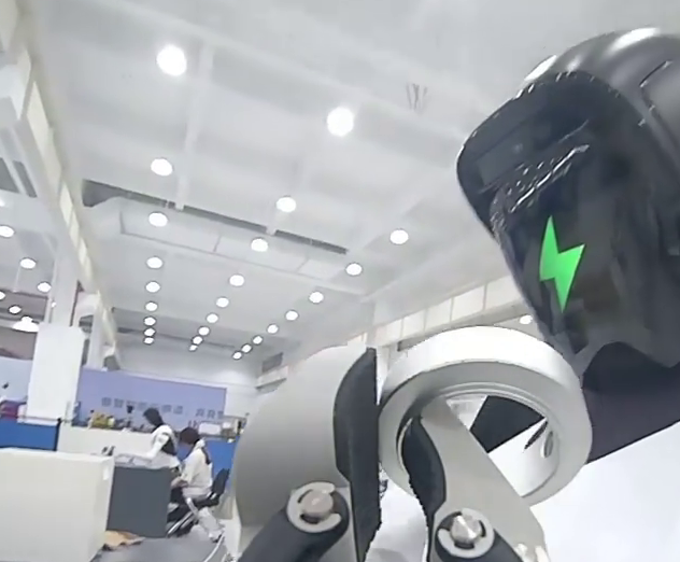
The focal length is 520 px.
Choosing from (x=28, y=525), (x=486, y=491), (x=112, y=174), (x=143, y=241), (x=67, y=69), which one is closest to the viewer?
(x=486, y=491)

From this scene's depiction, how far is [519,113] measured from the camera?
13.57 inches

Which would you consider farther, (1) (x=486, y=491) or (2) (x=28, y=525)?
(2) (x=28, y=525)

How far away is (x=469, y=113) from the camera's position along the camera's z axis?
19.923 ft

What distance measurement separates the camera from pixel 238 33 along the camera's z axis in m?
5.69

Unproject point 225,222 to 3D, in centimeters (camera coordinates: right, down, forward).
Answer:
(-177.4, -87.7, 861.2)

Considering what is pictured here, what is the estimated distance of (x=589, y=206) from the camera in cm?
33.0

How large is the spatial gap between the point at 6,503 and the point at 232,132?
246.54 inches

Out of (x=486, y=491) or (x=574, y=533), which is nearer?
(x=486, y=491)

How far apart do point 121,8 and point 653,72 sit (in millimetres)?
6309

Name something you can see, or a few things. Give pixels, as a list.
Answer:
- big metal ring (471, 361)

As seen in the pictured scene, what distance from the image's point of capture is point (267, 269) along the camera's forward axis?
9.05 m

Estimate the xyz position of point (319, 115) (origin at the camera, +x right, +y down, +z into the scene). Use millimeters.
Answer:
(-223, -1849, 6457)

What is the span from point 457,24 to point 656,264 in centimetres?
548.1

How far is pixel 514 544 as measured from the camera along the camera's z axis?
7.9 centimetres

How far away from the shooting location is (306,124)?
660.3cm

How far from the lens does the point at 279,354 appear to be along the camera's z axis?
349.31 inches

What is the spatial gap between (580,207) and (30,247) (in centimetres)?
924.7
